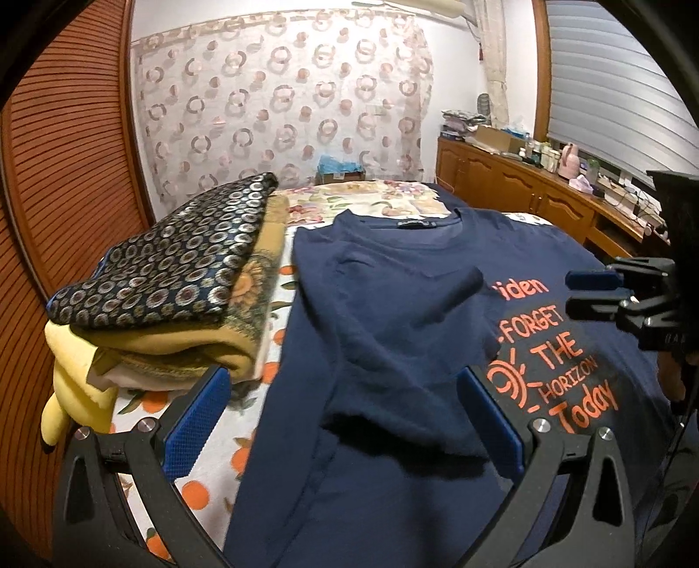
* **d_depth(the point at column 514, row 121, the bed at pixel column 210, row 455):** 1283 mm
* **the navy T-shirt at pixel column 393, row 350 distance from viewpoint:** 191 mm
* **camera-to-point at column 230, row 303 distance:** 180 mm
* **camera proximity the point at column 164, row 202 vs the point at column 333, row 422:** The point at column 333, row 422
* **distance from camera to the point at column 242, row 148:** 1614 mm
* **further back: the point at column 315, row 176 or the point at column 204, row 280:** The point at column 315, row 176
